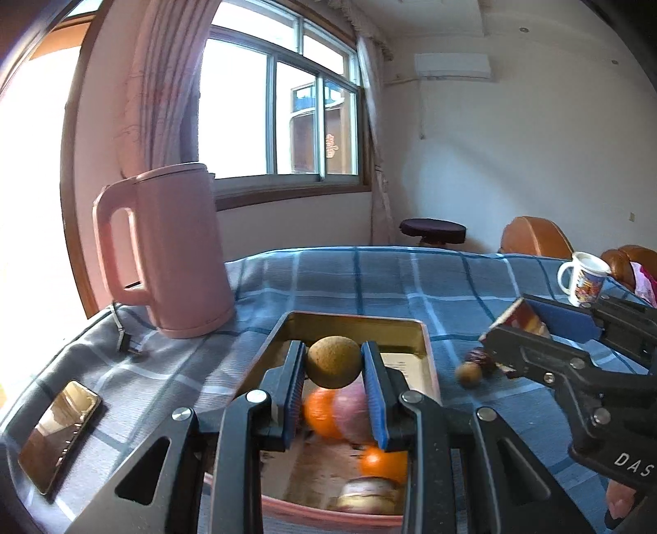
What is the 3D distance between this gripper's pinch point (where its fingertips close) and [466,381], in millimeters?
167

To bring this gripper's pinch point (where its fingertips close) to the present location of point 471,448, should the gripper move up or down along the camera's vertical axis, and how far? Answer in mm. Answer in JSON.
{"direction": "down", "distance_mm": 17}

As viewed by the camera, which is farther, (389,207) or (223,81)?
(389,207)

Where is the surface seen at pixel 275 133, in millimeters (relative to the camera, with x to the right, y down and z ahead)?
(-336, -917, 1324)

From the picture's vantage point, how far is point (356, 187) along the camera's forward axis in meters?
2.158

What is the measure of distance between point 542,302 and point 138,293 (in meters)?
0.413

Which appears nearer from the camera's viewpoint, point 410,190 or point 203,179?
point 203,179

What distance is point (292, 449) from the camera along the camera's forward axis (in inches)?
6.42

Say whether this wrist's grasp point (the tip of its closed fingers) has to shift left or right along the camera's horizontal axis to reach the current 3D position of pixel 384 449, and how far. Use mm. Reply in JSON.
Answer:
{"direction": "right", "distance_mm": 17}

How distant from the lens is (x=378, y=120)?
2.029 m

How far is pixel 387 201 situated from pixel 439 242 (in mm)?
719

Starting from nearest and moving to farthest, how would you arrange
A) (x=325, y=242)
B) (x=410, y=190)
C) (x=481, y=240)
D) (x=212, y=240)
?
(x=212, y=240) → (x=325, y=242) → (x=481, y=240) → (x=410, y=190)

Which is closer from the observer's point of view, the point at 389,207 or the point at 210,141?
the point at 210,141

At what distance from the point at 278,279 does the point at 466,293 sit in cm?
32.5

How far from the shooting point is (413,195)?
8.146 ft

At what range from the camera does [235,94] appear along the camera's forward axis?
1.031m

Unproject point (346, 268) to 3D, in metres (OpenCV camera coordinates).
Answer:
(0.027, -0.024, 0.427)

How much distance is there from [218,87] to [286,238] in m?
1.022

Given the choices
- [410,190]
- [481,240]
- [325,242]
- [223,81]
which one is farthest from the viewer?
[410,190]

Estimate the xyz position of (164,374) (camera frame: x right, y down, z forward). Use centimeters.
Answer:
(-18.7, 10.2, 22.7)

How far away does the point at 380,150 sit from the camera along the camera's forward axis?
2.211m

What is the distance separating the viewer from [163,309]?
287 mm

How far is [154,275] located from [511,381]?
0.446 metres

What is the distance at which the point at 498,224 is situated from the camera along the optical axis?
208.7cm

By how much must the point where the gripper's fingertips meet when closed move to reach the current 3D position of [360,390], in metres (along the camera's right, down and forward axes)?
(0.018, 0.027, 0.007)

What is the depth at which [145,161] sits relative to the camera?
63.9cm

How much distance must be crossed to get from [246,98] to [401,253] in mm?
1357
